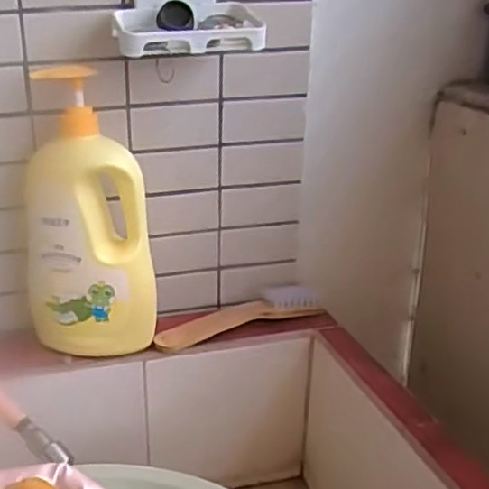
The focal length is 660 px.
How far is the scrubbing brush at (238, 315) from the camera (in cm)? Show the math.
Edges: (154, 337), (316, 295)
Real size parallel to the image plane ≈ 18.3 cm
Size in pixels = √((316 - 154)² + (337 - 295)²) = 167 px
Distance = focal length × real size / size in pixels = 660 × 18.3 / 167 = 72.3 cm
